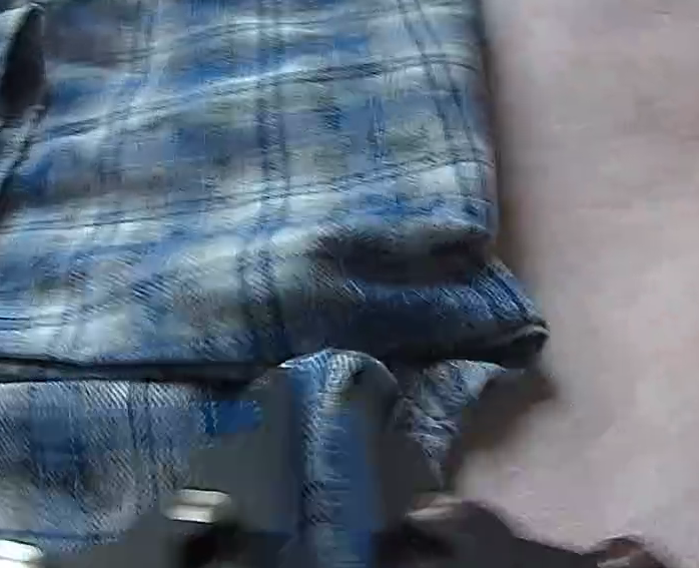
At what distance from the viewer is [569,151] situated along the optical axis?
0.187m

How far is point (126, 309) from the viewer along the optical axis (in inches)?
5.73

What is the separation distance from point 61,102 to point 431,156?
5.59 inches

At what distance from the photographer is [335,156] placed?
0.177 metres

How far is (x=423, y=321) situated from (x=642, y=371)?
2.28 inches

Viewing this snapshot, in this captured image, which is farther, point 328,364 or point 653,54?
point 653,54

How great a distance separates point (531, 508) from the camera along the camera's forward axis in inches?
4.83

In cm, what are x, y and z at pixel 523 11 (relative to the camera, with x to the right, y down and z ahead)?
(7.4, -11.3, 23.6)

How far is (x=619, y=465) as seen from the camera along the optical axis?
0.126 metres

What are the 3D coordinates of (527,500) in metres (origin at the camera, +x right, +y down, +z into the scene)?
(0.038, 0.047, 0.124)

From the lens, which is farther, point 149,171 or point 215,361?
point 149,171

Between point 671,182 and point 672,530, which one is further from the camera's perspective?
point 671,182

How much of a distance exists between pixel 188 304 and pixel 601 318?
0.102 meters

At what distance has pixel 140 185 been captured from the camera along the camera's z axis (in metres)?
0.182

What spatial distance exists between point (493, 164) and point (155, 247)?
0.314 feet

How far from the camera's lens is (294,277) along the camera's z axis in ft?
0.437

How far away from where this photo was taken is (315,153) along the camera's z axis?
179 millimetres

